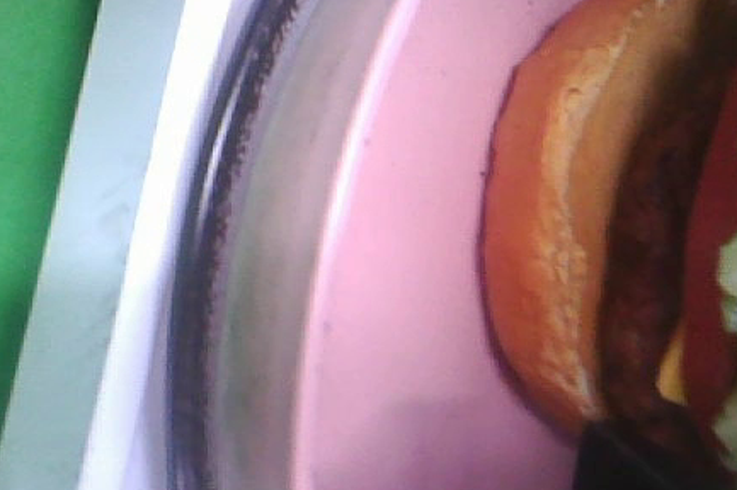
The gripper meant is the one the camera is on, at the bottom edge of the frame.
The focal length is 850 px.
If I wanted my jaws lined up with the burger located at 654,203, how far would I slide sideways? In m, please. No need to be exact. 0.06 metres right
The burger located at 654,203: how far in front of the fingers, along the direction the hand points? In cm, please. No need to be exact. 4 centimetres
